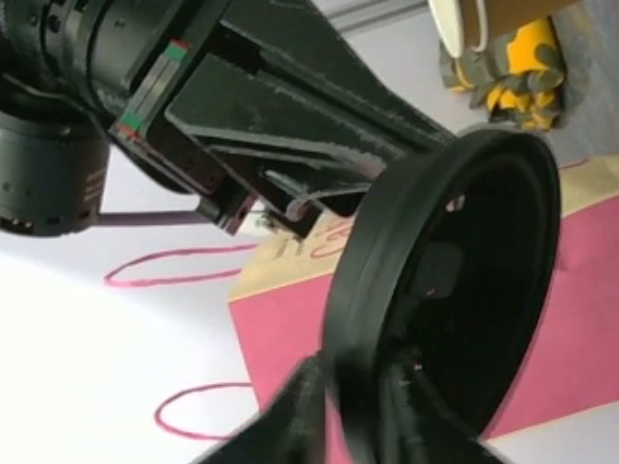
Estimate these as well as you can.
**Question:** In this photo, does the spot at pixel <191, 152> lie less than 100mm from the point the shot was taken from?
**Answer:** no

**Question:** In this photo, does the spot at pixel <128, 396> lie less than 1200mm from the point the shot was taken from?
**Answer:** yes

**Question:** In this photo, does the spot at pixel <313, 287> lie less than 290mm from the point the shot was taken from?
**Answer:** no

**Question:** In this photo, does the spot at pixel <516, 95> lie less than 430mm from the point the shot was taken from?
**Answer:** no

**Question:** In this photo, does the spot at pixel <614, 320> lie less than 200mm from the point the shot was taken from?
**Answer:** no

